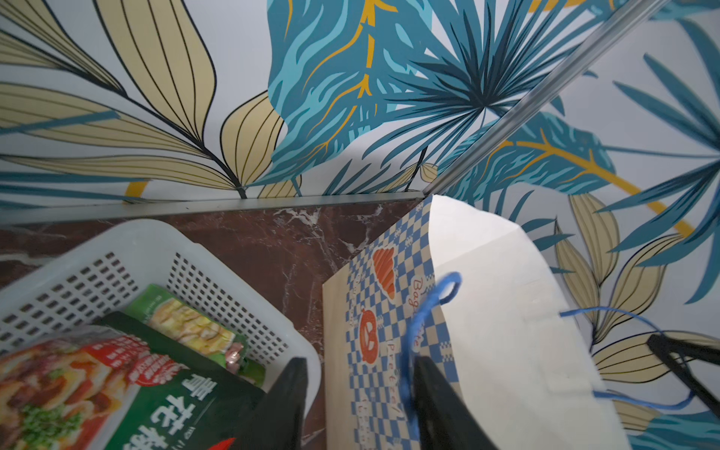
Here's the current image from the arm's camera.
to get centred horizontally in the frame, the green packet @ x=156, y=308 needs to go right.
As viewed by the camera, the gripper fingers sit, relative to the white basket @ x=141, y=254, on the right.
